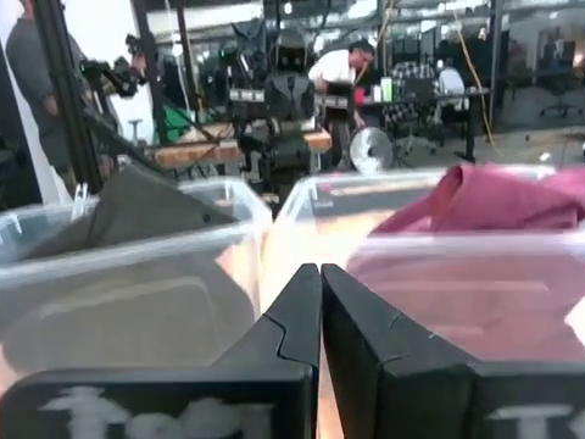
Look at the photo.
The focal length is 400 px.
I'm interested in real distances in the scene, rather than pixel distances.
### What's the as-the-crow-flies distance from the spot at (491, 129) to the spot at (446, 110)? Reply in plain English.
59.6 centimetres or so.

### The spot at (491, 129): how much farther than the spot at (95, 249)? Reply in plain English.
It's 446.5 centimetres deeper.

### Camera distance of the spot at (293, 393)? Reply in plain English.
The spot at (293, 393) sits about 3.4 centimetres away.

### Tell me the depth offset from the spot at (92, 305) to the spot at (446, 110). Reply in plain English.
Just about 444.2 centimetres.

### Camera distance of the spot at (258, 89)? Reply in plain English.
Around 57.5 centimetres.

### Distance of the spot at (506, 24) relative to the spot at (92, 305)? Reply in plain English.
Best guess: 535.9 centimetres.

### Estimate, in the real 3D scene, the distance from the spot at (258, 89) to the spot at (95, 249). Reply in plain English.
roughly 36.4 centimetres

